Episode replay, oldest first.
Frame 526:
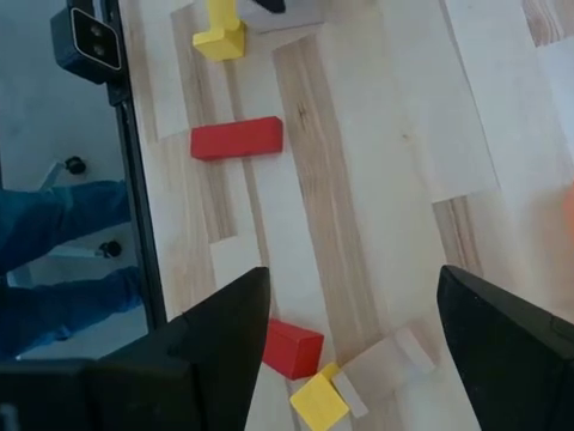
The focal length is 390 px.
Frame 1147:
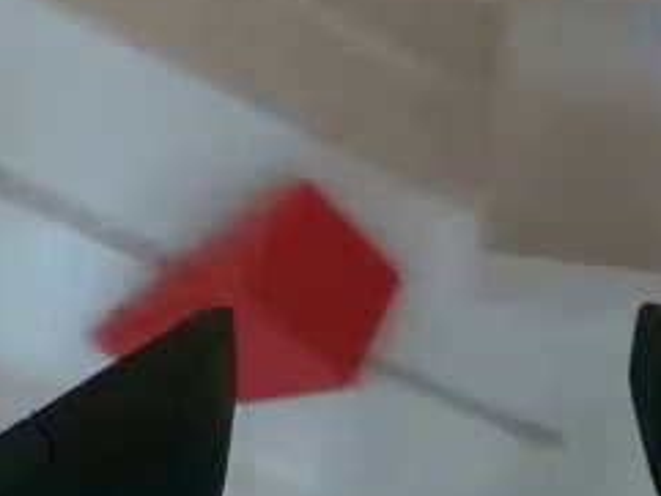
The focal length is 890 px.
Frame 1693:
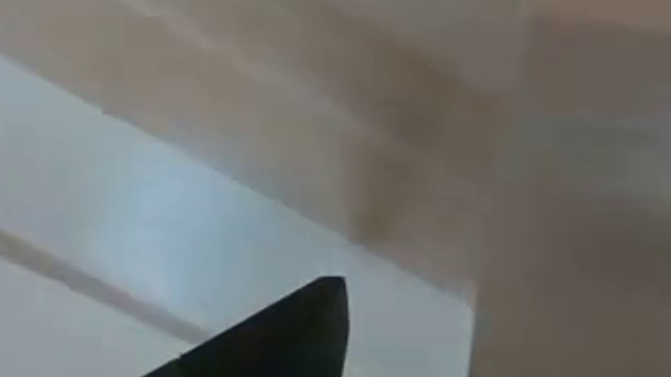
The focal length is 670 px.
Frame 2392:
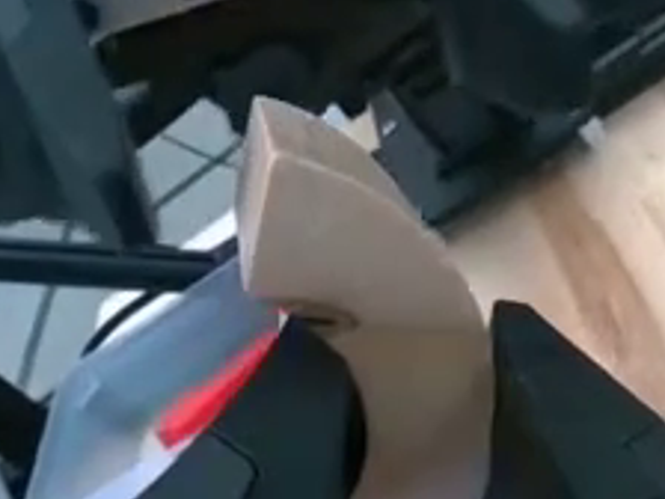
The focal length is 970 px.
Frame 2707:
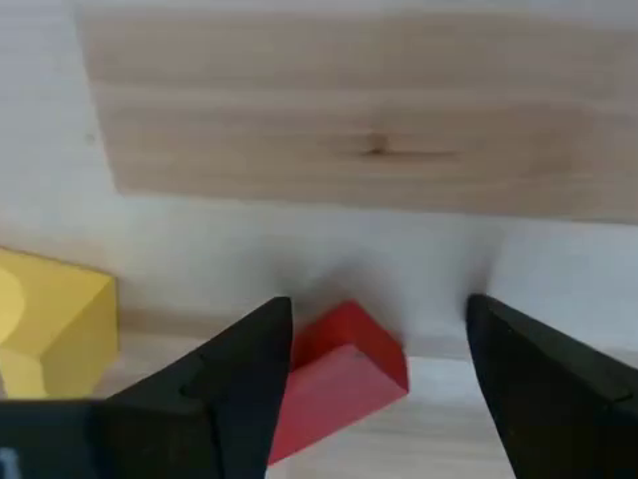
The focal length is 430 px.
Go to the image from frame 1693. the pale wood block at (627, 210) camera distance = 10 cm.
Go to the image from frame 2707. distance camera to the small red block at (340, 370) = 10 cm.
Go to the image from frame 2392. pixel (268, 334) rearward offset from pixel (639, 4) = 38 cm.
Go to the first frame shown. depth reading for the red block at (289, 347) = 27 cm.
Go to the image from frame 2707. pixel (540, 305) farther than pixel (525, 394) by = 3 cm.
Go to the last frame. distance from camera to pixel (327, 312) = 11 cm.
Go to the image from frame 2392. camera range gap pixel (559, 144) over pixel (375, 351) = 44 cm.
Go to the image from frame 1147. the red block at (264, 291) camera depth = 16 cm.
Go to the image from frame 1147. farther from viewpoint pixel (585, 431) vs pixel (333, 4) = Pixel (585, 431).
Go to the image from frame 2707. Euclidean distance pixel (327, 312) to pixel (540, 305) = 5 cm.
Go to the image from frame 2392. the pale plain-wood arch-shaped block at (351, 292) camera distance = 9 cm.
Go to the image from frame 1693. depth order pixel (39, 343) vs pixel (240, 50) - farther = Pixel (39, 343).
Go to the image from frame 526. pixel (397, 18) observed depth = 28 cm.
